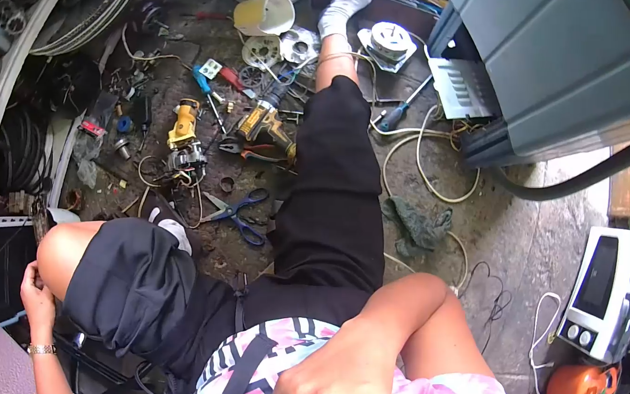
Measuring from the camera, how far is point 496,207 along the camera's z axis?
2.535 feet

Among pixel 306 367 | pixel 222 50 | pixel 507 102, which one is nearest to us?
pixel 306 367

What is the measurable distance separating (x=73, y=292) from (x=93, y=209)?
63.2cm

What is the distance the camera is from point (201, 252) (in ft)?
2.385

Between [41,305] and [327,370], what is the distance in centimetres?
43.4

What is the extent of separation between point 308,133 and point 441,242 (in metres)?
0.491

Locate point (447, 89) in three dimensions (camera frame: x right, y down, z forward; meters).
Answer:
(0.358, -0.288, 0.677)

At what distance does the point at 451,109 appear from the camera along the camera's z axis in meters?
0.676

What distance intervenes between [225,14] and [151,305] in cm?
88.4

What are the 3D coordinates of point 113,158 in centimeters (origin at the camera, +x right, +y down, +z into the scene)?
(-61.9, -13.6, 73.7)

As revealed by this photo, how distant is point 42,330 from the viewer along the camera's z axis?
9.74 inches

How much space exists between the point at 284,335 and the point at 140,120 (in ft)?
2.434

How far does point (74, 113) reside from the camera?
669 mm

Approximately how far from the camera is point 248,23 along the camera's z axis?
2.418 ft

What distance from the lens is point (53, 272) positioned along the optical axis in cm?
25.5

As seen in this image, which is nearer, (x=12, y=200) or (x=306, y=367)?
(x=306, y=367)

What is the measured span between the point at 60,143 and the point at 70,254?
71.5 centimetres

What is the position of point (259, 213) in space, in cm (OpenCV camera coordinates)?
(-14.6, 4.3, 75.5)

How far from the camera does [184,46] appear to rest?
76.7cm

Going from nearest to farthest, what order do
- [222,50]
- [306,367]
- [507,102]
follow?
1. [306,367]
2. [507,102]
3. [222,50]

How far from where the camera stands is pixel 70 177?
731mm

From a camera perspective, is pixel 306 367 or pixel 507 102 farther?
pixel 507 102
